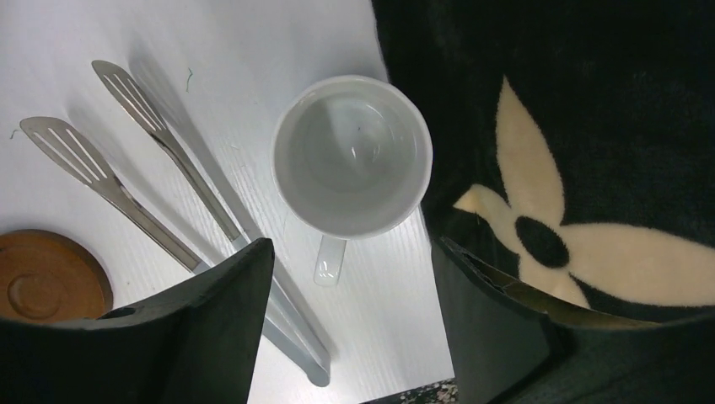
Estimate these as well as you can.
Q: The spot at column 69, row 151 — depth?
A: 26.2cm.
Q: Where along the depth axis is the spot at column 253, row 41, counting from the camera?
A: 25.7cm.
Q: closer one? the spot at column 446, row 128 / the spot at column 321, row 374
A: The spot at column 446, row 128.
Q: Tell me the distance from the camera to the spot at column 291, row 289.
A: 30.1cm.
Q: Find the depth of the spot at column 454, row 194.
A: 26.7cm.
